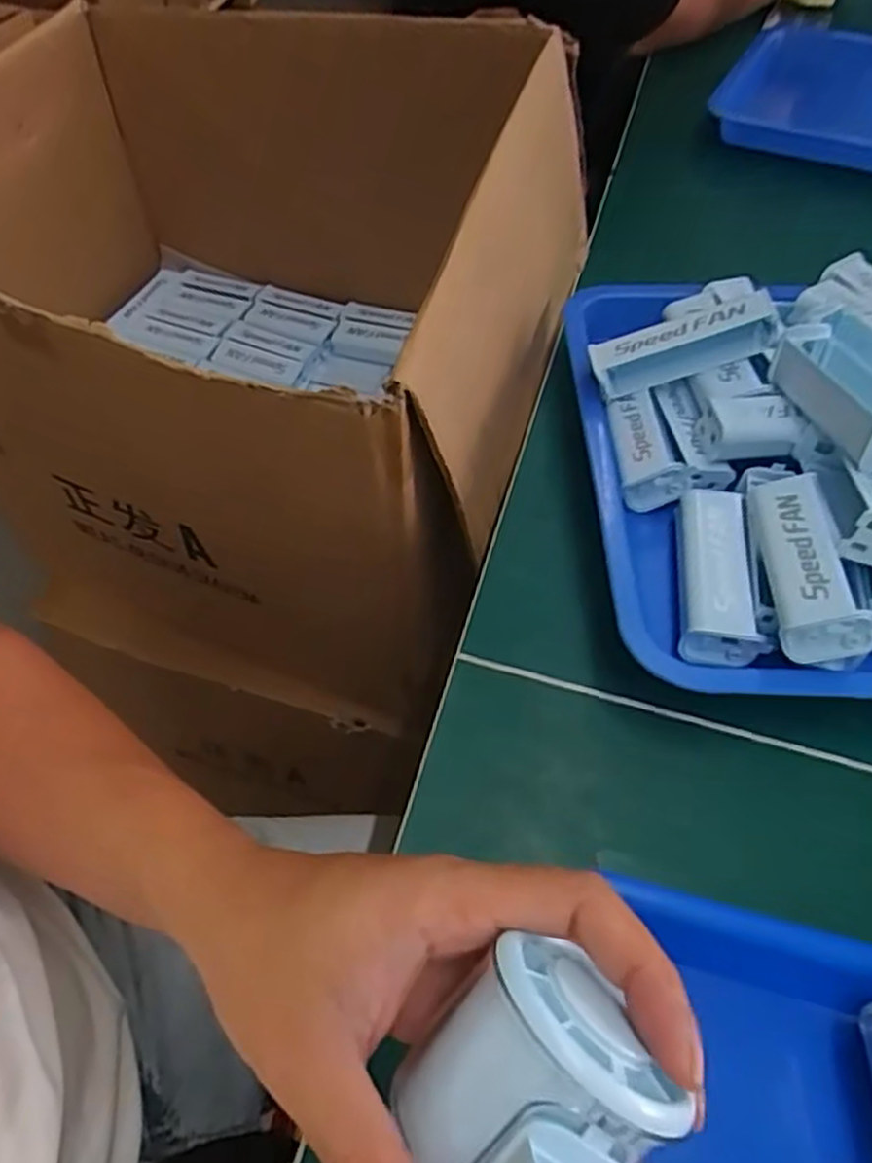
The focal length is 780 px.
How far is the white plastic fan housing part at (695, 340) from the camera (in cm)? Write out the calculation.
Edges: (593, 376), (778, 316)
Real size: about 11.5 cm
Apparent size = sqrt((778 - 593)^2 + (376 - 316)^2) = 194 px
Distance from the camera = focal length * real size / apparent size = 780 * 11.5 / 194 = 46.2 cm
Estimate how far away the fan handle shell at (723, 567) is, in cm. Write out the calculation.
Edges: (723, 491), (724, 667)
Real size: about 9.4 cm
Apparent size = sqrt((724 - 723)^2 + (667 - 491)^2) = 176 px
Distance from the camera = focal length * real size / apparent size = 780 * 9.4 / 176 = 41.7 cm
